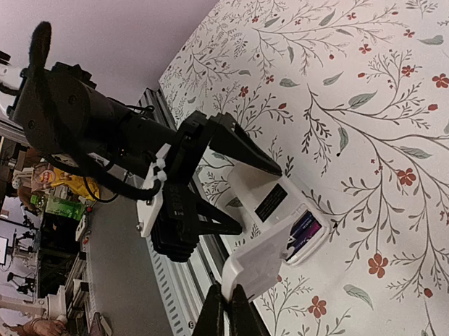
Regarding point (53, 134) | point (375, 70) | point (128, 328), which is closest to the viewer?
point (53, 134)

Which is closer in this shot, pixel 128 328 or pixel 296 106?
pixel 296 106

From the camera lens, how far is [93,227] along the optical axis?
2.215ft

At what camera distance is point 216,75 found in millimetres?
411

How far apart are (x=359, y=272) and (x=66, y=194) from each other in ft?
3.005

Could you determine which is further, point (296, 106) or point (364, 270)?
point (296, 106)

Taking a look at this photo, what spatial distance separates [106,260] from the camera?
53.2 centimetres

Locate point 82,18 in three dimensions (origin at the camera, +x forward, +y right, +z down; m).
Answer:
(0.476, -0.359, -0.380)

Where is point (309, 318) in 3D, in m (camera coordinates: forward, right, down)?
(0.181, 0.074, 0.132)

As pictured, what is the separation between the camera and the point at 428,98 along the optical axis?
0.157 meters

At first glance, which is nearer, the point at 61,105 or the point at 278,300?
the point at 61,105

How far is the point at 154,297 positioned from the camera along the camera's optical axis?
1.134 feet

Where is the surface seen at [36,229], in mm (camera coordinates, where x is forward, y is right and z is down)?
(2972, -2900, 964)

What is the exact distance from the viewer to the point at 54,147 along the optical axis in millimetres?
138

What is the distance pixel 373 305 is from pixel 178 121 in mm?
419

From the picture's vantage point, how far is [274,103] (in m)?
0.291

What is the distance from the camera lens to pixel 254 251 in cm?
9.0

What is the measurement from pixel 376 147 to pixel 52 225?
4.090 m

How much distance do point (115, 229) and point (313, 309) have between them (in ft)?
1.568

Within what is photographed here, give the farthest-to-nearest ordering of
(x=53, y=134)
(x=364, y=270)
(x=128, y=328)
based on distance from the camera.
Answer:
(x=128, y=328) → (x=364, y=270) → (x=53, y=134)

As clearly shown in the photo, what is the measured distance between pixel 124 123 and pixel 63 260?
12.094 feet

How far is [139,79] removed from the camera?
65.3cm

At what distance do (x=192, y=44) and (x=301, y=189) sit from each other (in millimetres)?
475
